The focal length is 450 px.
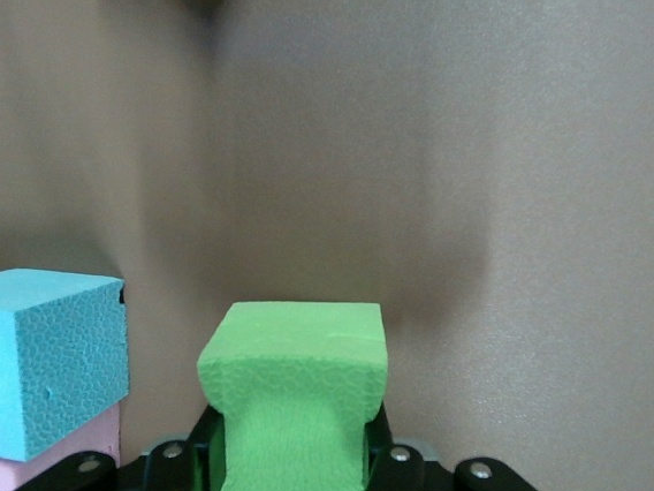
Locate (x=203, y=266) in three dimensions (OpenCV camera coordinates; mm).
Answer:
(-55, 9, 197)

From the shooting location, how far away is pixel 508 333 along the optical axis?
0.568ft

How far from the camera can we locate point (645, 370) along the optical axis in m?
0.164

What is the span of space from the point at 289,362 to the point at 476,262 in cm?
8.4

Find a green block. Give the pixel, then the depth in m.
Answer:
[295, 424], 0.138 m

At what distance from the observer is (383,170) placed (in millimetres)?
175

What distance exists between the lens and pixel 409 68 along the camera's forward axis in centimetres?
16.8

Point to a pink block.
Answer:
(23,480)

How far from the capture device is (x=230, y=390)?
0.136m

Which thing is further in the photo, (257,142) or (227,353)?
(257,142)

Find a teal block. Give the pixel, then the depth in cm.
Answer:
(36,354), 16.0 cm

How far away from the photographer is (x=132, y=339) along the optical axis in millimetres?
210

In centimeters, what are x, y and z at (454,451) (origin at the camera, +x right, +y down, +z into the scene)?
(5.4, 8.7, 18.4)

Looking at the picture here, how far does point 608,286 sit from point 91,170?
220 millimetres

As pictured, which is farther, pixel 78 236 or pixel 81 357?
pixel 78 236

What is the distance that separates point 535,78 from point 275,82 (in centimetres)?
9.7

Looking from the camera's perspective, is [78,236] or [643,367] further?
[78,236]

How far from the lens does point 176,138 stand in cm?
19.1

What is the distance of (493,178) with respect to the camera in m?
0.167

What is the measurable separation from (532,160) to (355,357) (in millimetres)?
97
